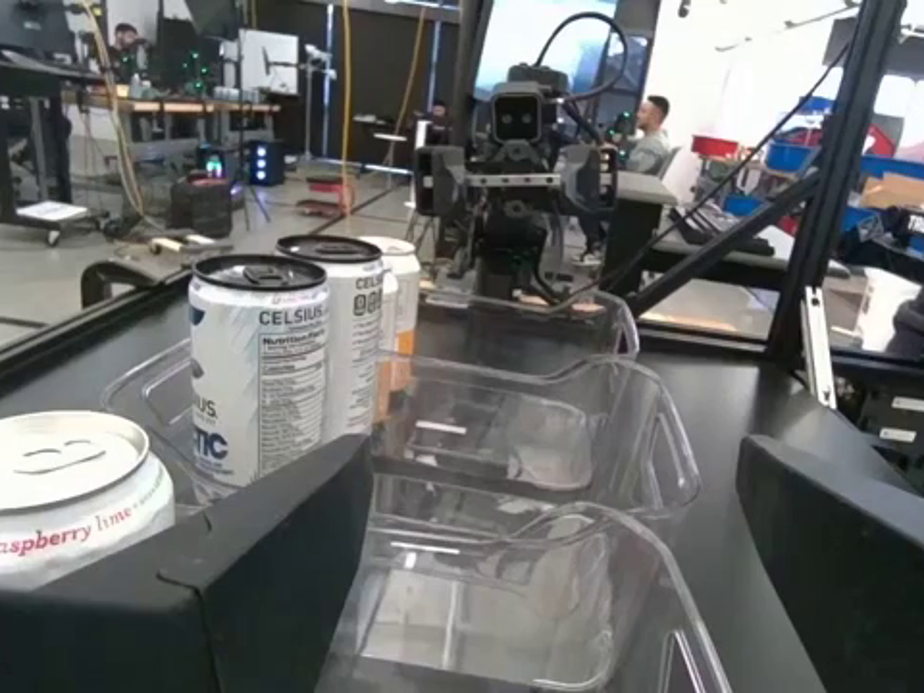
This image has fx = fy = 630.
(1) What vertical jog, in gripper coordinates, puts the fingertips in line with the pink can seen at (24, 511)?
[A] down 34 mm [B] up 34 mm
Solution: [A] down 34 mm
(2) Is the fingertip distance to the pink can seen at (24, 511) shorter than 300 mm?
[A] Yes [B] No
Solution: [A] Yes
